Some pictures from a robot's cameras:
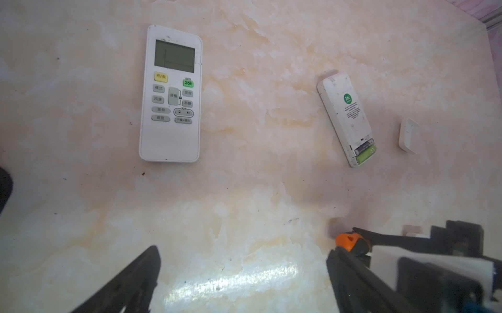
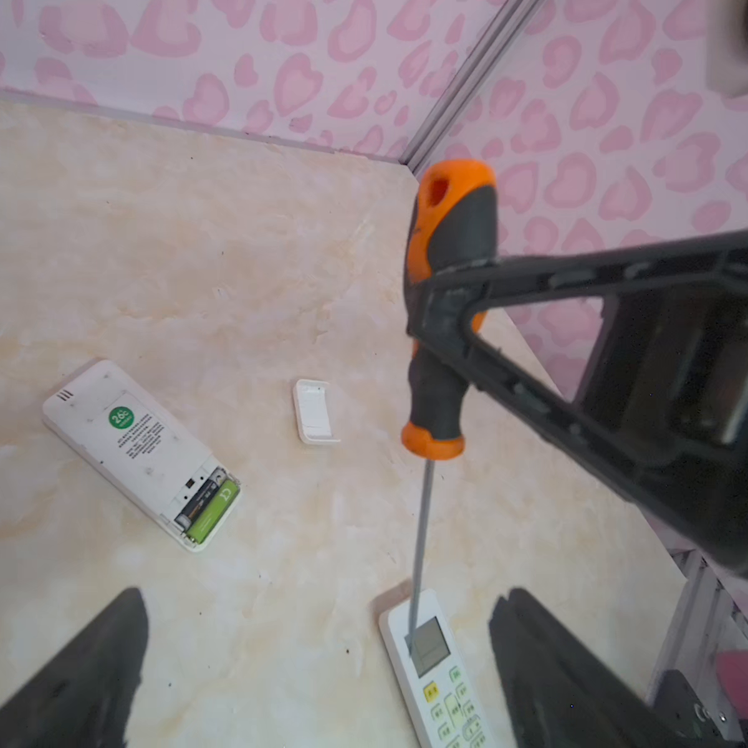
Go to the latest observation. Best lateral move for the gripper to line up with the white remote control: left.
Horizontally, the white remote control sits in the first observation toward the right.
